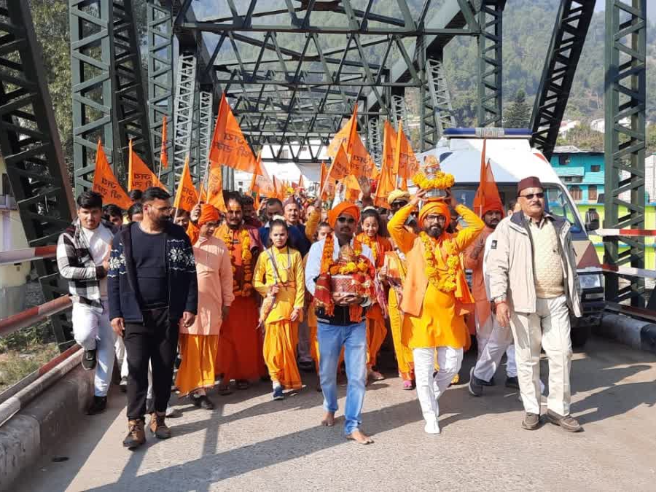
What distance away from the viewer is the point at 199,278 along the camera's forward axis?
6.94 meters

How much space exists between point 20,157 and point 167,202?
8.97ft

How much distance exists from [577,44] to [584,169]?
1783 inches

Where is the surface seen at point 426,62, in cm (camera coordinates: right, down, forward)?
(251, -470, 1993)

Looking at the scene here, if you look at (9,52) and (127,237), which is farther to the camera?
(9,52)

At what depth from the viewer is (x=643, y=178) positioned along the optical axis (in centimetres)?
1089

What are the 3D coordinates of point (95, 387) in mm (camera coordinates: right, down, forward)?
(-2028, 1232, 6826)

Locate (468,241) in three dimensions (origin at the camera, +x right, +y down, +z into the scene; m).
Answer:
(1.12, -0.03, 6.23)

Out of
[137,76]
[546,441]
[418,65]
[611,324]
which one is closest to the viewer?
[546,441]

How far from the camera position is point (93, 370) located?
7.23m

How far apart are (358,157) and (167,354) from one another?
7.28 meters

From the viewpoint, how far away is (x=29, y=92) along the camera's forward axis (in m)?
7.59

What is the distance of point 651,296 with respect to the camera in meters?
9.55

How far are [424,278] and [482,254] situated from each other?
1.48m

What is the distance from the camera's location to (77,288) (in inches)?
256

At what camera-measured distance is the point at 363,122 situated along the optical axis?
37.1 m

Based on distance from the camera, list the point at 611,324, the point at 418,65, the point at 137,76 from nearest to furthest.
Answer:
1. the point at 611,324
2. the point at 137,76
3. the point at 418,65

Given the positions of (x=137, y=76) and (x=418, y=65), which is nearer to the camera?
(x=137, y=76)

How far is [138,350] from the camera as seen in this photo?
5691 millimetres

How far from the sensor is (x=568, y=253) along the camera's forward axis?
6.07 metres

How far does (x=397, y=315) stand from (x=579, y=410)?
6.40ft

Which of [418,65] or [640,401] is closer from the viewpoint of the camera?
[640,401]

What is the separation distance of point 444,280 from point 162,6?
43.4 feet
